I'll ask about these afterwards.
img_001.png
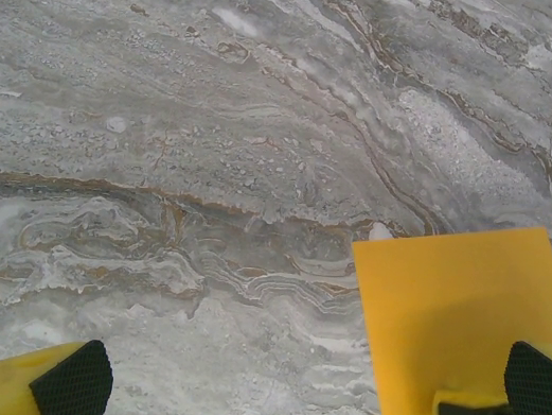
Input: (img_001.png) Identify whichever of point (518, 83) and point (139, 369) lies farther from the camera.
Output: point (518, 83)
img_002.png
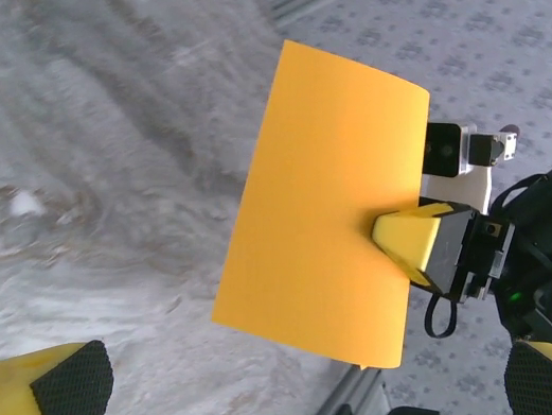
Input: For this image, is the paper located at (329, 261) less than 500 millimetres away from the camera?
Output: yep
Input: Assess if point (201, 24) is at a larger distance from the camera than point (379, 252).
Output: yep
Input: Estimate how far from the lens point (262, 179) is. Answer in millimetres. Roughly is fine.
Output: 254 millimetres
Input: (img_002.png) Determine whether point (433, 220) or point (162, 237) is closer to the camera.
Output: point (433, 220)
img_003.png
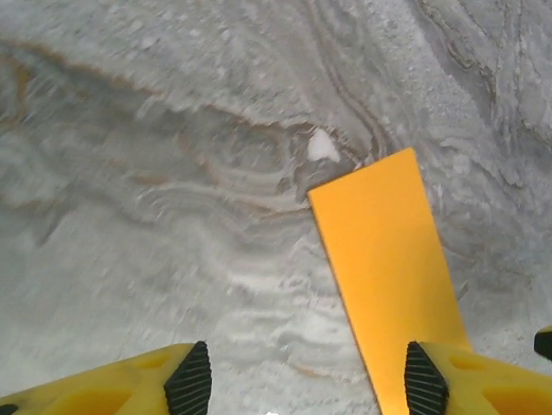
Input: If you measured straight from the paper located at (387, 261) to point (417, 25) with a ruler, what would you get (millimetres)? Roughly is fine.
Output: 165 millimetres
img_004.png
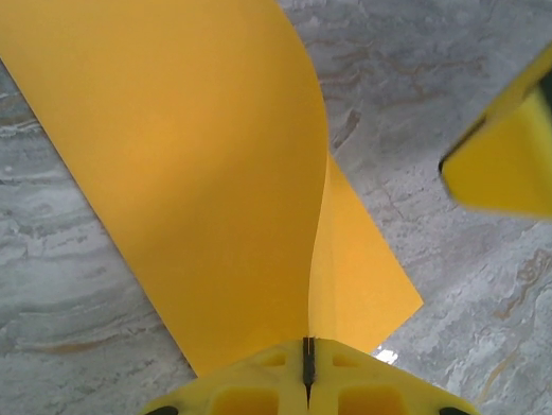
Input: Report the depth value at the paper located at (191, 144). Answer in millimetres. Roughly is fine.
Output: 163 millimetres
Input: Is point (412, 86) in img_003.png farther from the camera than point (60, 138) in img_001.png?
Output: yep
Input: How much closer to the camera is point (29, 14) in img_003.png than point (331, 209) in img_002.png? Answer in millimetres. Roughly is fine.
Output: 108 millimetres
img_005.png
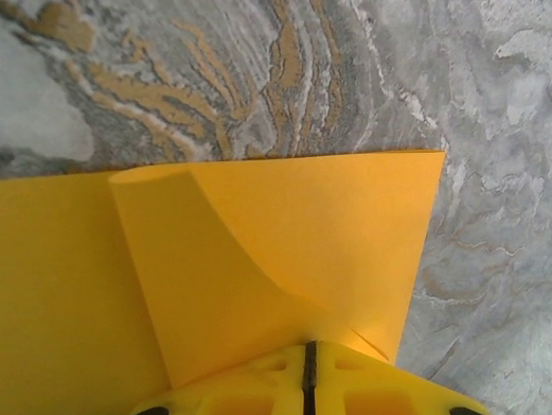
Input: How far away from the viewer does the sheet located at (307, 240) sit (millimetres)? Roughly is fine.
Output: 80 millimetres
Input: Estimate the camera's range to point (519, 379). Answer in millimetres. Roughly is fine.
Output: 222 millimetres
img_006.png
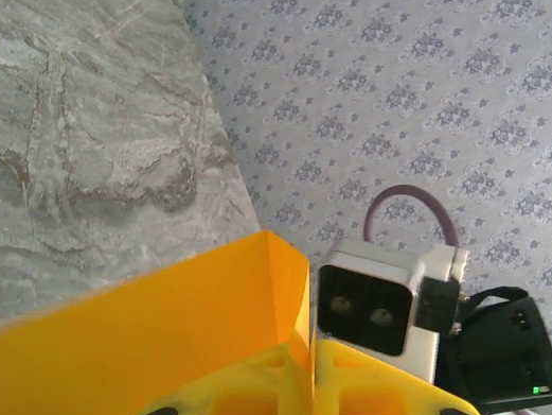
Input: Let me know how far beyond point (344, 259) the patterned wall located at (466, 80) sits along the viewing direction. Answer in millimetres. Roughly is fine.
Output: 428 millimetres
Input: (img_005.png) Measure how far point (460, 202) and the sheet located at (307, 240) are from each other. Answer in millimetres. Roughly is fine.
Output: 58 millimetres
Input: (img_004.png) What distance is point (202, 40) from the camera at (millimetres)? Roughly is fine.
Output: 177 millimetres
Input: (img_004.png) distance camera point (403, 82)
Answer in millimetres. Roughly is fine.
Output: 209 millimetres
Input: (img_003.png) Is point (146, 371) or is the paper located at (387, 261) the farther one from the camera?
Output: the paper located at (387, 261)
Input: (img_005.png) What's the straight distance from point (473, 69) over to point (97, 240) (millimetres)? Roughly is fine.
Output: 91 millimetres
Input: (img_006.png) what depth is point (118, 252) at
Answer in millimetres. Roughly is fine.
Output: 444 millimetres
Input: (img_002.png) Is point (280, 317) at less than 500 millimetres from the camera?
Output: yep
